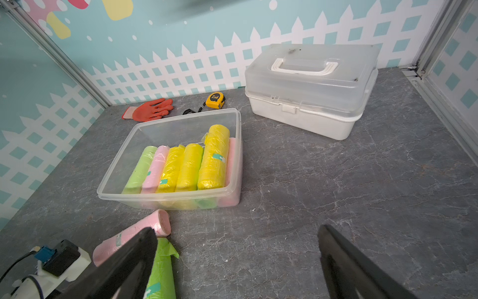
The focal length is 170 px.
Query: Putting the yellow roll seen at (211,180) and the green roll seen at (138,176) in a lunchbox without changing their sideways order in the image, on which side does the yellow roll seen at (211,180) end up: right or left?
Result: right
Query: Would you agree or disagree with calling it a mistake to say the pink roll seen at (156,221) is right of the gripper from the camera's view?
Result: agree
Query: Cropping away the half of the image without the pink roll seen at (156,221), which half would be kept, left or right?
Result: left
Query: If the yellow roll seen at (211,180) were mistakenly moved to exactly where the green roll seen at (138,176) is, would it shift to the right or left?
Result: left
